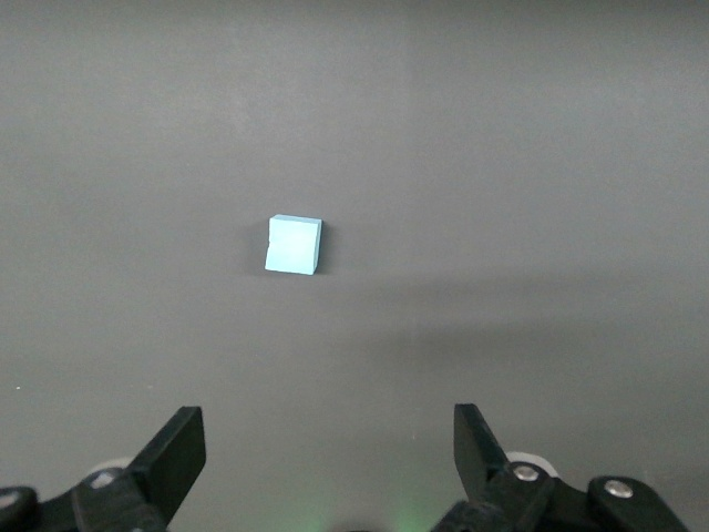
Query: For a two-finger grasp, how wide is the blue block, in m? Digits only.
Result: 0.060
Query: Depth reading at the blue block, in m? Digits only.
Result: 0.512
